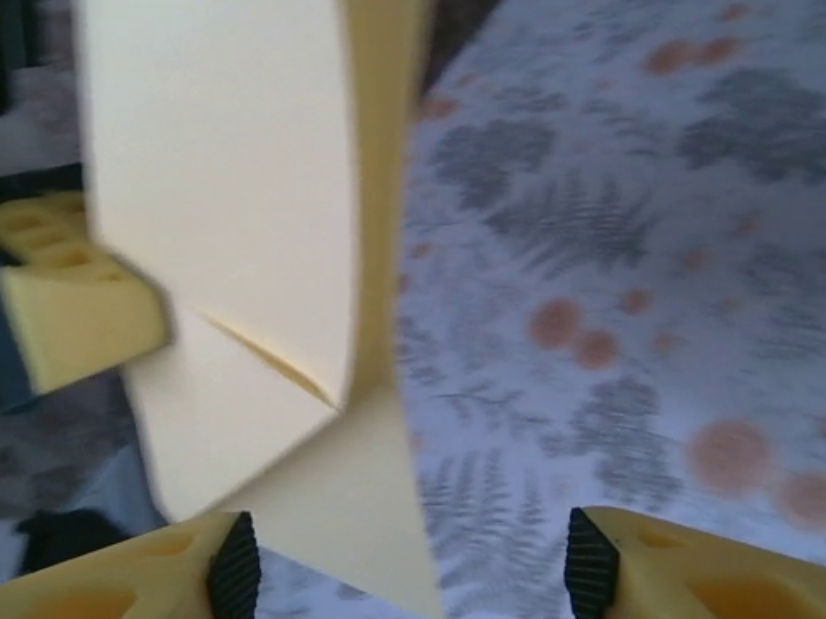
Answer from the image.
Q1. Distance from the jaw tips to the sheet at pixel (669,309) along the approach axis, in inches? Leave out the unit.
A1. 11

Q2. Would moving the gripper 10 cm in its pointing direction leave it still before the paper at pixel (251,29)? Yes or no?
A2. no

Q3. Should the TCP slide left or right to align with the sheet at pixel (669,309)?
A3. right

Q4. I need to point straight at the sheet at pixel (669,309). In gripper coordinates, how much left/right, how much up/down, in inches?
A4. right: 6, down: 4

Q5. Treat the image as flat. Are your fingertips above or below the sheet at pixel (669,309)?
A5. below

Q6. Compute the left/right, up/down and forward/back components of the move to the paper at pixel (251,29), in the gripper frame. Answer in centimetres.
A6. left: 3, up: 6, forward: 5

